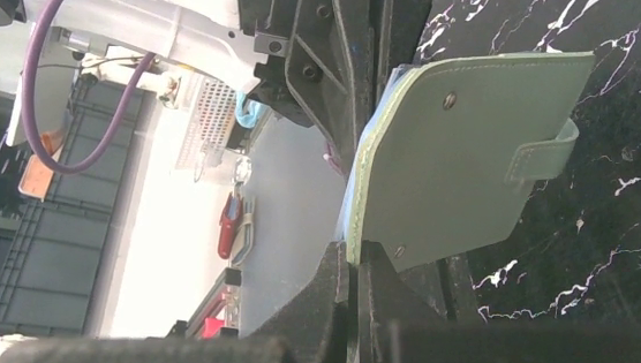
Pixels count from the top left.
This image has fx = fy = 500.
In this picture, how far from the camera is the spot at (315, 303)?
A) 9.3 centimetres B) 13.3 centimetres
A)
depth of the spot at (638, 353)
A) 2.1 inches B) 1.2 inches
B)
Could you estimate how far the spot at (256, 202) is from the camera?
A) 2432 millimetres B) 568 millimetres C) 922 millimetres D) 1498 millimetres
C)
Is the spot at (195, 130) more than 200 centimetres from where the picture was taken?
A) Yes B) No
B)
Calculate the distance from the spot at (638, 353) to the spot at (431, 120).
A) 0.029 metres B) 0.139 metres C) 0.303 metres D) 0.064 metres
B)
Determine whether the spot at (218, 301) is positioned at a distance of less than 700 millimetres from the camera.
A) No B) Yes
A)
